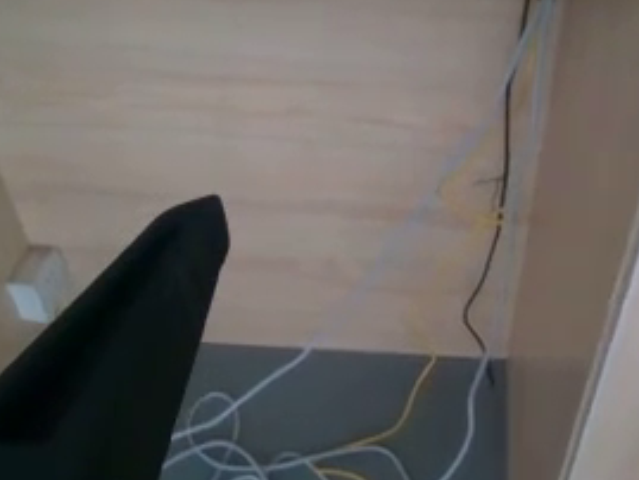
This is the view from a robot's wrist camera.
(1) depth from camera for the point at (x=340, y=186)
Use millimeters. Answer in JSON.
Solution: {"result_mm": 1090}
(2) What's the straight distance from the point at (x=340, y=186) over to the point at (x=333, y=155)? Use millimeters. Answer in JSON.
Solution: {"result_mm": 53}
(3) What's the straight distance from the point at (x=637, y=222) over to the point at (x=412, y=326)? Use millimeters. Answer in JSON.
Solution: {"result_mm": 800}
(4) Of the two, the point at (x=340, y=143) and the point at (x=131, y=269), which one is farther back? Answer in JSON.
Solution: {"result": "point at (x=340, y=143)"}
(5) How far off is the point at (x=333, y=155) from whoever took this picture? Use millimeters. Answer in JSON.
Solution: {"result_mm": 1055}
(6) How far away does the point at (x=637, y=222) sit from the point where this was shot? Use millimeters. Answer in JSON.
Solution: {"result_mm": 467}
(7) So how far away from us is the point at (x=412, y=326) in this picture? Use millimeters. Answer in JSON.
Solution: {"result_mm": 1251}
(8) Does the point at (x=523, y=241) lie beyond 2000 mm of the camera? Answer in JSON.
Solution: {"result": false}
